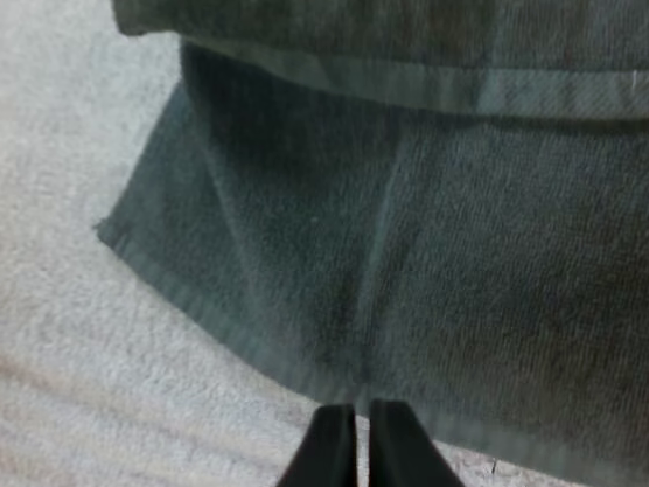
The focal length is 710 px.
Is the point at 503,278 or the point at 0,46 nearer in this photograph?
the point at 503,278

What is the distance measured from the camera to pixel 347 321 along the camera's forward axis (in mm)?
286

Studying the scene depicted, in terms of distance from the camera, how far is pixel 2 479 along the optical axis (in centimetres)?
35.9

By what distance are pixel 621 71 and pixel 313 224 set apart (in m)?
0.13

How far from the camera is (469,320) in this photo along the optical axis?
10.52 inches

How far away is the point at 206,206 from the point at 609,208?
16.9cm

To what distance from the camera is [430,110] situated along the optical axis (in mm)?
283

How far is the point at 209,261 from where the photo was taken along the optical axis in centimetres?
31.6

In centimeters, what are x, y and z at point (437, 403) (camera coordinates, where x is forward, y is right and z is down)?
(27.2, 4.3, 6.1)

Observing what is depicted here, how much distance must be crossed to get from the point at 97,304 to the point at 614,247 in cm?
22.8

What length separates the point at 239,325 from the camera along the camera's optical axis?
1.000ft

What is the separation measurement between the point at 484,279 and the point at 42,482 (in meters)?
0.24

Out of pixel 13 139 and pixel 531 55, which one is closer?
pixel 531 55

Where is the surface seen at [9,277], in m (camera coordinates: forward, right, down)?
(0.359, -0.158, 0.017)

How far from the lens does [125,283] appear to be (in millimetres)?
332

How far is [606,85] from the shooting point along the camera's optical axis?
254mm

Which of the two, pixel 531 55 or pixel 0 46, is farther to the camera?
pixel 0 46

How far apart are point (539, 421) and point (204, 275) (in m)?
0.15

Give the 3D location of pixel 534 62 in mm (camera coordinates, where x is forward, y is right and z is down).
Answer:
(262, 76, -66)

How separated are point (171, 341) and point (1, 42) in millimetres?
182

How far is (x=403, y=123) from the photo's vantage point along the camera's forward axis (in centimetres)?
28.7
